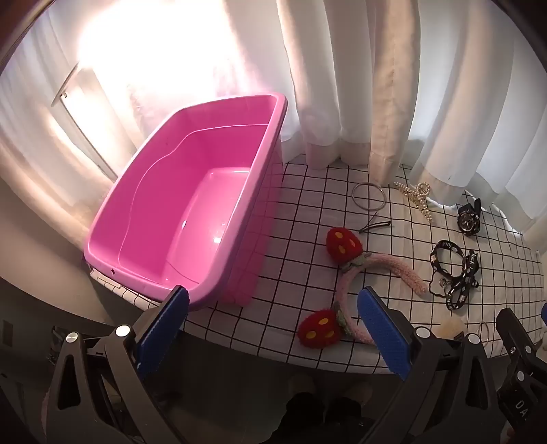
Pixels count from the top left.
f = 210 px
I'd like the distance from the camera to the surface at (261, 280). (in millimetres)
347 millimetres
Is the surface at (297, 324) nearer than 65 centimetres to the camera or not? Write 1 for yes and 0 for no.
1
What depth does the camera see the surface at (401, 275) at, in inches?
11.7 inches
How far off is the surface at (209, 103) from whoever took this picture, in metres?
0.343 metres
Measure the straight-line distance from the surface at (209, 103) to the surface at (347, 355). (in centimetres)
50.3 centimetres
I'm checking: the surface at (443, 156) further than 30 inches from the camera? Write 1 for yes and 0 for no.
0
